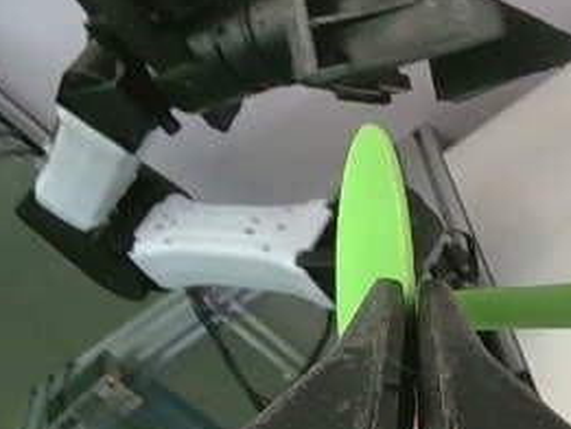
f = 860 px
camera distance the point at (464,187) minus the point at (528,427): 674 millimetres
more distant of the point at (541,355) / the point at (434,403): the point at (541,355)
the point at (103,276) depth estimate: 708 millimetres
the point at (521,209) distance from lens: 680 millimetres
true distance the point at (103,276) to the point at (493,77): 392 millimetres
the point at (541,355) distance from the point at (521,209): 155 millimetres
